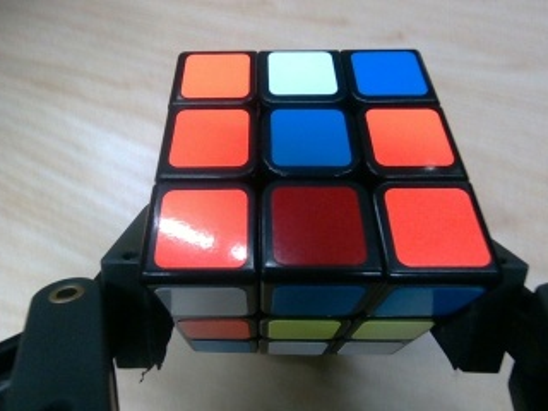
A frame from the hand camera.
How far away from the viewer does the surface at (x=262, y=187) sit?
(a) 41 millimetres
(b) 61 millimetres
(b) 61 millimetres
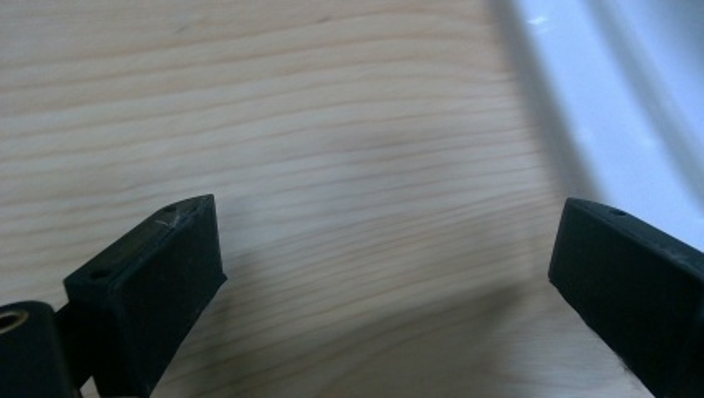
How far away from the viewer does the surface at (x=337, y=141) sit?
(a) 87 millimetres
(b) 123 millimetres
(b) 123 millimetres
